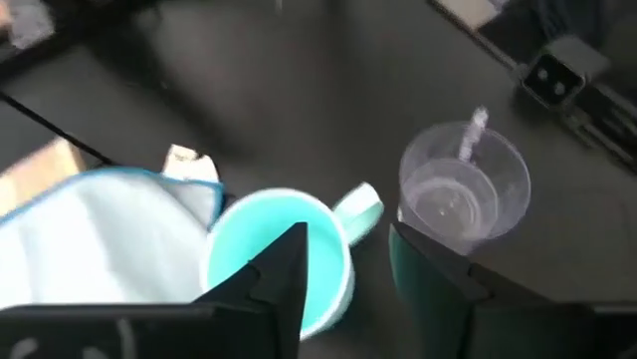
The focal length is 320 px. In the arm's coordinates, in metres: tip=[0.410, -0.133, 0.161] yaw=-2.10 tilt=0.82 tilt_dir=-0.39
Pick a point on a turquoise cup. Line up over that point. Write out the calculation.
Turquoise cup: at (260, 217)
Going straight down, the gripper lands at: (365, 298)
Gap right in the picture: about -0.063 m
Gap up in the picture: about 0.040 m
Picture right, in the arm's axes = (cos(yaw), sin(yaw)) = (cos(-2.10), sin(-2.10)) = (-0.505, -0.863)
Picture up, in the arm's axes = (-sin(yaw), cos(yaw)) = (0.863, -0.505)
Move = gap right * picture right + gap up * picture up = -0.063 * (-0.505, -0.863) + 0.040 * (0.863, -0.505) = (0.066, 0.034) m
Goal = tip + move = (0.410, -0.133) + (0.066, 0.034) = (0.476, -0.099) m
Length of the move = sqrt(0.066^2 + 0.034^2) = 0.074 m
Lined up already (within 0.02 m)? 0.074 >= 0.02, so no
